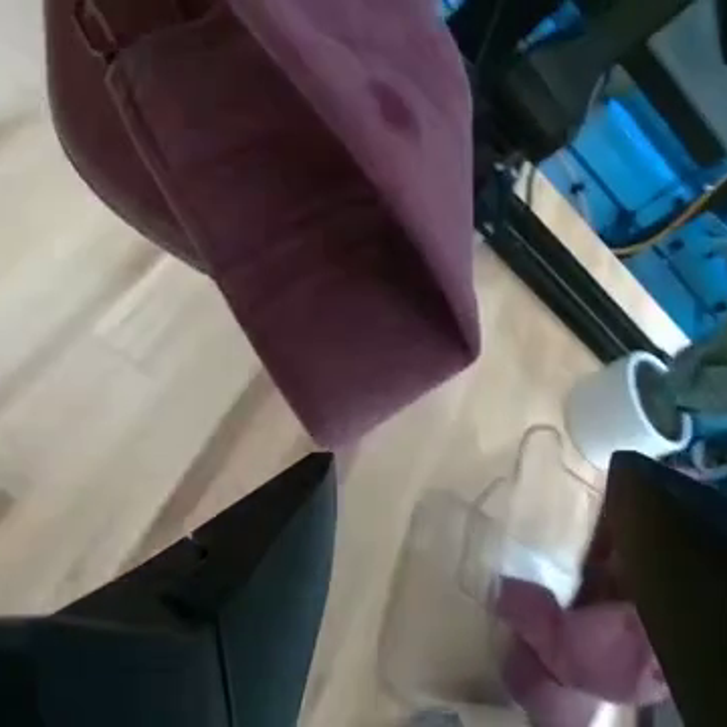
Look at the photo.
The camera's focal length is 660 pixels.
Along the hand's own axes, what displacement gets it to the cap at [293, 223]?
left: 31 mm; up: 40 mm; forward: 9 mm
